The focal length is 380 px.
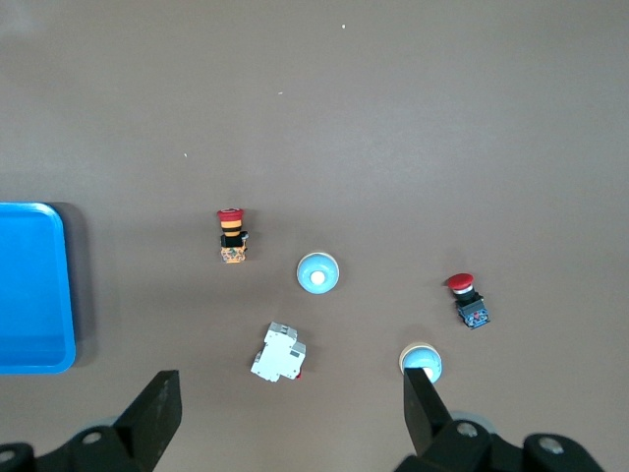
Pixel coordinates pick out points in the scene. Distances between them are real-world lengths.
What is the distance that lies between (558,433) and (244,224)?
61.5 cm

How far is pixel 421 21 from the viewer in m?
0.53

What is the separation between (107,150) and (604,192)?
744 millimetres

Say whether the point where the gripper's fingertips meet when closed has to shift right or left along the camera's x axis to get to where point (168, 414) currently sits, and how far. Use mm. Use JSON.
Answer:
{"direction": "left", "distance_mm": 43}

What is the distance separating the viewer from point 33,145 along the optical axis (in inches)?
22.08

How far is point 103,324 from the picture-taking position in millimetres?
601

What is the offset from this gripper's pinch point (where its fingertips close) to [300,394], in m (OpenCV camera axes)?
(-0.016, 0.196, 0.454)

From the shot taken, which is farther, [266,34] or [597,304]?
[597,304]

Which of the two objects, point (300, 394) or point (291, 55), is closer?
point (291, 55)

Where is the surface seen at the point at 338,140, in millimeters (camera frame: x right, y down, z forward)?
(32, -143, 557)

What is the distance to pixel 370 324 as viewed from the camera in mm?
600

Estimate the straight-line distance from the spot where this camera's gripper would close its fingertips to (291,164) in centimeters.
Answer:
43.4

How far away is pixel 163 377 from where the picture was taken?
5.53 inches

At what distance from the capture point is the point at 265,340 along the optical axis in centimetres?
56.7

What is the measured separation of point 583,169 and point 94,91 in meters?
0.73

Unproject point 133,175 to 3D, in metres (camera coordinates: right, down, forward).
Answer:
(-0.275, -0.093, 0.567)

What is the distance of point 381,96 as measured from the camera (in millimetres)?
547

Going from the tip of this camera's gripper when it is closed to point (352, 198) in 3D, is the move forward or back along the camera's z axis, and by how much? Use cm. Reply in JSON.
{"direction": "forward", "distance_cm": 40.6}

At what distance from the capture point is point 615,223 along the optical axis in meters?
0.57

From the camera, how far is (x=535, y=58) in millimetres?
536

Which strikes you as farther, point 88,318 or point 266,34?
point 88,318

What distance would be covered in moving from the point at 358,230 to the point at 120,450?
0.50 m

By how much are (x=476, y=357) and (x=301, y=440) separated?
0.32 metres

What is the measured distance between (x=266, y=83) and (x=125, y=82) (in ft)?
0.68

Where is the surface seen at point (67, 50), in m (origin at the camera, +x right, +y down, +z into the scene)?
(-0.359, -0.269, 0.542)
